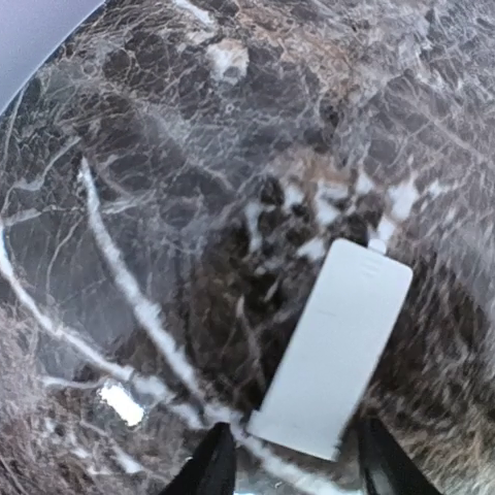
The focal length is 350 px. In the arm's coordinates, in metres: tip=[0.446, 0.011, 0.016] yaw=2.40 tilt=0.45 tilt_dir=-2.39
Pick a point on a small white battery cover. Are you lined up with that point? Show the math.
Small white battery cover: pixel (356, 299)
Where the gripper would land: (297, 436)
Offset right in the picture ≈ 0.016 m
Offset up in the picture ≈ 0.040 m
Picture right, in the arm's axes = (cos(yaw), sin(yaw)) = (cos(2.40), sin(2.40)) = (-0.737, 0.675)
Picture up, in the arm's axes = (-sin(yaw), cos(yaw)) = (-0.675, -0.737)
Move = offset right · picture right + offset up · picture up = 0.016 · (-0.737, 0.675) + 0.040 · (-0.675, -0.737) = (-0.039, -0.019) m
Target = tip + move = (0.446, 0.011) + (-0.039, -0.019) = (0.407, -0.008) m
Length of the move = √((-0.039)² + (-0.019)²) = 0.043 m
Lined up (within 0.02 m)? 0.043 ≥ 0.02, so no
